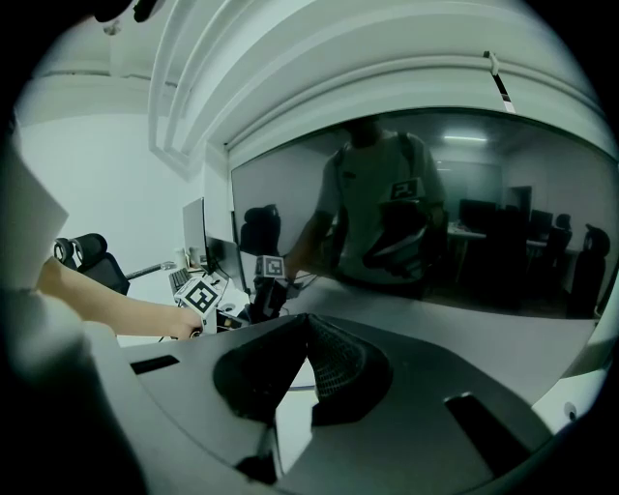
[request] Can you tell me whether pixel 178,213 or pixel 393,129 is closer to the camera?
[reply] pixel 393,129
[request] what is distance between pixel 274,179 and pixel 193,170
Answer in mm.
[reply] 1776 millimeters
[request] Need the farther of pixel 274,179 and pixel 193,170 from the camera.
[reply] pixel 193,170
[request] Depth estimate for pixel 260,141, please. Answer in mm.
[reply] 844 millimeters
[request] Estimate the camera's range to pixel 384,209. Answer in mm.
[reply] 119 millimeters
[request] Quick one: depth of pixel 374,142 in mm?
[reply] 108 millimeters
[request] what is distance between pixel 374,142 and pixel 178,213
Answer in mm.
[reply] 2188 millimeters
